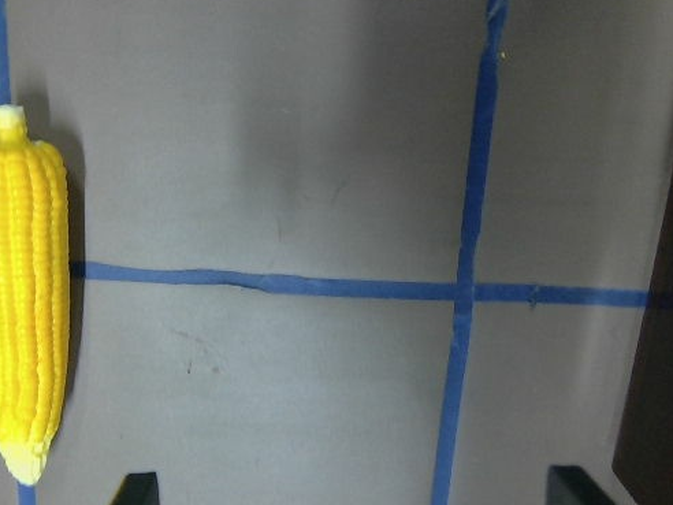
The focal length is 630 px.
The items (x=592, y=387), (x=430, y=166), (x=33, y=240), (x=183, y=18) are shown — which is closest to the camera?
(x=33, y=240)

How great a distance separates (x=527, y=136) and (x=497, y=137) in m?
0.015

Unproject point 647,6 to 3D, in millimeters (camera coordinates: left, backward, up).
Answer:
(-149, -314, 118)

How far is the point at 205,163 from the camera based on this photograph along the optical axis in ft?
1.060

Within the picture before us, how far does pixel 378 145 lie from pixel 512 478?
0.684 ft

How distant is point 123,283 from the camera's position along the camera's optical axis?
0.337m

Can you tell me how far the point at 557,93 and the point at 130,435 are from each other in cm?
29.5

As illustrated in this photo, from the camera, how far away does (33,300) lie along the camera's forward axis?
11.49 inches

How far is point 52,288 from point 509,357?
243 millimetres

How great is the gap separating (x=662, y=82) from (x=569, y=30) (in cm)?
5.4

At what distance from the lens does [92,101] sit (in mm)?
313

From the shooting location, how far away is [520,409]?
36.4cm

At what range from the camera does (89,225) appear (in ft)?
1.076

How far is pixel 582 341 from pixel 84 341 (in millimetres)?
274

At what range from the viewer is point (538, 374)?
360 mm

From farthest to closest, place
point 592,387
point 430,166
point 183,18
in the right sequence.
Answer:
point 592,387 → point 430,166 → point 183,18

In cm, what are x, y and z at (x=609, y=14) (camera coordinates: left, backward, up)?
(-13.1, -31.4, 11.5)

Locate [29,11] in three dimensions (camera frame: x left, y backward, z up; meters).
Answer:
(0.149, -0.301, 0.117)

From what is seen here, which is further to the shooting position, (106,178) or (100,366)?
(100,366)

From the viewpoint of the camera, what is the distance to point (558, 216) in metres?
0.338

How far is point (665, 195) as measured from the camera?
1.107 ft

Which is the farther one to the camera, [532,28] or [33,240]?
[532,28]

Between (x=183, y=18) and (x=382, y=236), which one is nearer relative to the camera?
(x=183, y=18)
